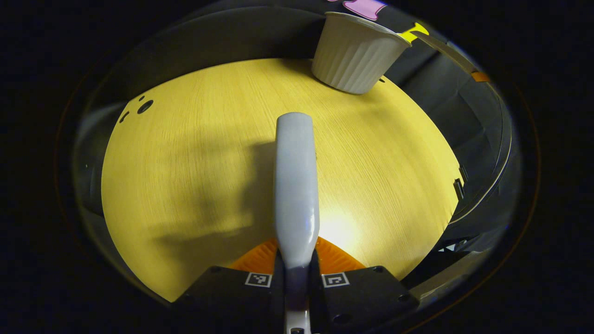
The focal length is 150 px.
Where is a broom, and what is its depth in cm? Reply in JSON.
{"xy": [295, 185], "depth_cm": 10.5}
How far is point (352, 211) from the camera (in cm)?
17.1
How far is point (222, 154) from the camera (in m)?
0.162
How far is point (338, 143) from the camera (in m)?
0.206
